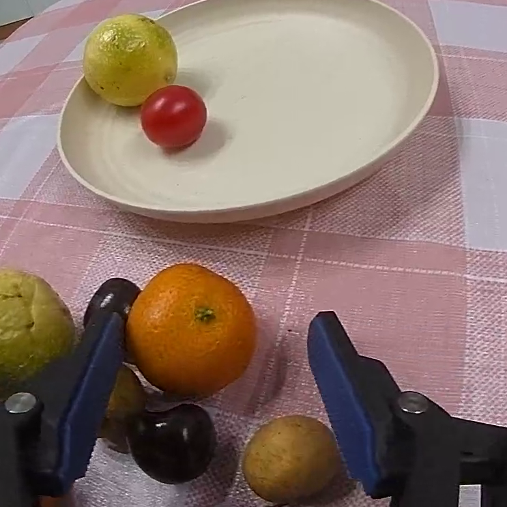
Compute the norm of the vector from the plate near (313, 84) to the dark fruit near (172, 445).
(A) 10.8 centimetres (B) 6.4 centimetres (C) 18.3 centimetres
(C)

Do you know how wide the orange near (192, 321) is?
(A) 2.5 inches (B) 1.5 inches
(B)

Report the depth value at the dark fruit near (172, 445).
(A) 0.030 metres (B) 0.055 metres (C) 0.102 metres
(C)

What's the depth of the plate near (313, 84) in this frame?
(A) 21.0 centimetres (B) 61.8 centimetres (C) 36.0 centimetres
(A)

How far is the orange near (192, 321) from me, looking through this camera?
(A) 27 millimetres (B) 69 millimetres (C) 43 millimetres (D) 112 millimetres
(D)

